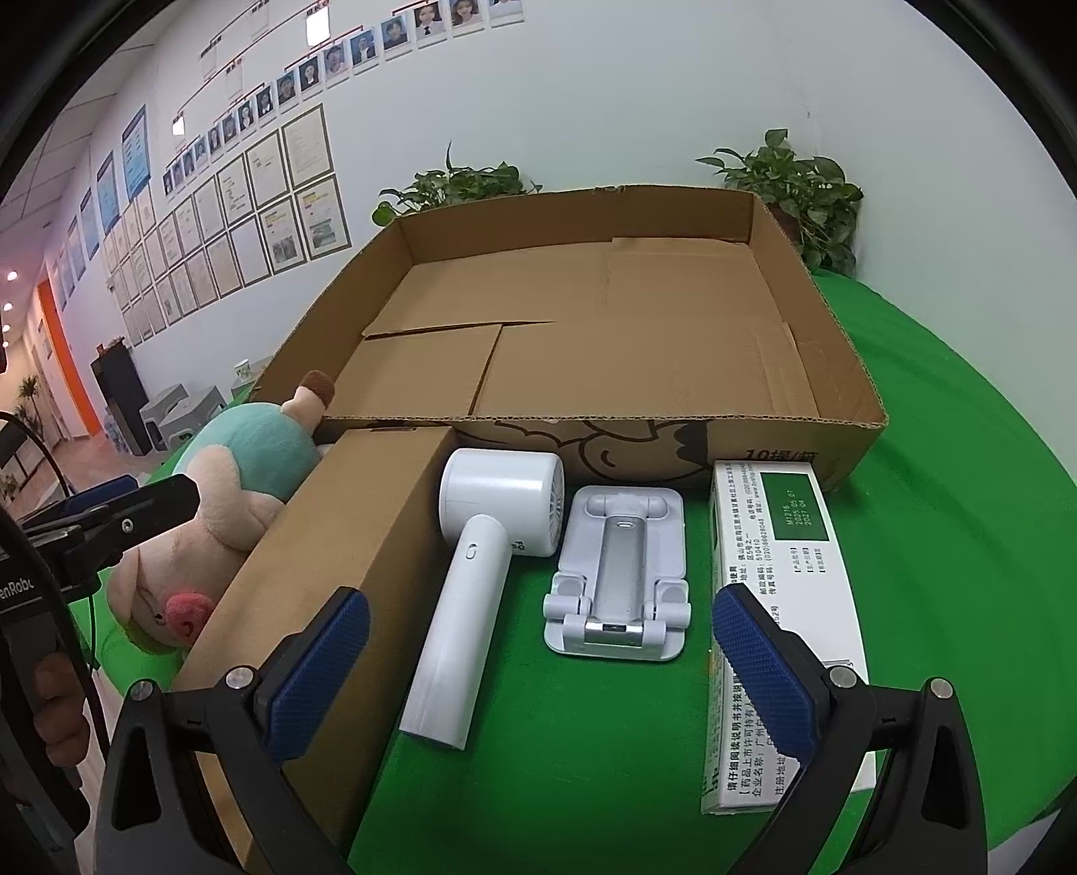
the white folding stand at 618,593 grasp width: 59 mm
the plush toy at 252,457 z distance from camera: 187 mm
